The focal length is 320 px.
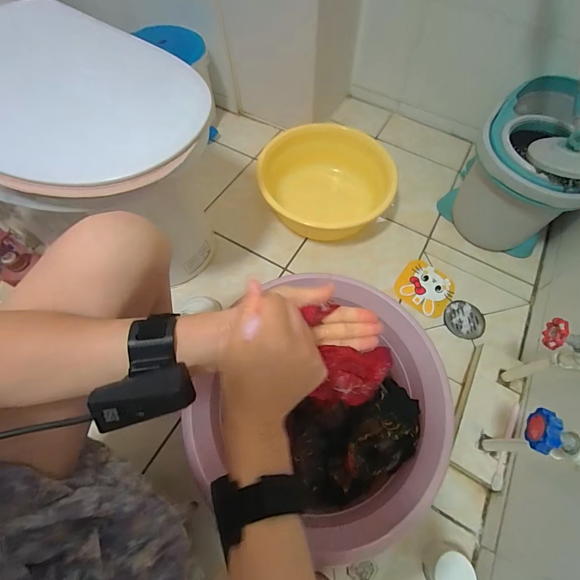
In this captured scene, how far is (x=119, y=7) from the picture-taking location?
974 millimetres

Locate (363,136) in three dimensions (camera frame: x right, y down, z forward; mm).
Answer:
(217, -448, 902)

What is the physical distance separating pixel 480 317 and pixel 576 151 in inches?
16.90

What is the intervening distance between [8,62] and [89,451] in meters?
0.71

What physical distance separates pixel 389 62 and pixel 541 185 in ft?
2.56

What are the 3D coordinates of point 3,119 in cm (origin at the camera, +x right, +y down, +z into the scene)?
(-55.9, -33.8, 65.4)

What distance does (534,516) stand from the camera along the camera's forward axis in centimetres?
52.6

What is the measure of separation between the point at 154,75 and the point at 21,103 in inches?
10.89

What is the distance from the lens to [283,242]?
0.94 m

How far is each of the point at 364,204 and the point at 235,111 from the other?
0.64 metres

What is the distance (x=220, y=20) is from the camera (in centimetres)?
101.1

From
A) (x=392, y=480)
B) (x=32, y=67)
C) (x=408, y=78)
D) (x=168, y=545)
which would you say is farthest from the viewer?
(x=408, y=78)

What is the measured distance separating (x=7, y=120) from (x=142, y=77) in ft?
0.95

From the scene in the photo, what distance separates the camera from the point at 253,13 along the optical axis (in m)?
0.98

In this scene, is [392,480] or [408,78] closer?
[392,480]

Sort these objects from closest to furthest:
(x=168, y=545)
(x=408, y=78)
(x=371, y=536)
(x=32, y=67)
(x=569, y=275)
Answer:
(x=168, y=545) < (x=371, y=536) < (x=32, y=67) < (x=569, y=275) < (x=408, y=78)

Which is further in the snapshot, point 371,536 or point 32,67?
point 32,67

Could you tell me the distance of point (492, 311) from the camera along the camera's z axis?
0.84m

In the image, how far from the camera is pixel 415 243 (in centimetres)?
92.7

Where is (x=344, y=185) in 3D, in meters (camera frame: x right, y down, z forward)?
(0.173, -0.329, 0.985)

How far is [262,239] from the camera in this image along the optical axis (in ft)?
3.13

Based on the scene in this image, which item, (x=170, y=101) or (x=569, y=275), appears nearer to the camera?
(x=170, y=101)

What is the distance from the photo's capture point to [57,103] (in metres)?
0.66
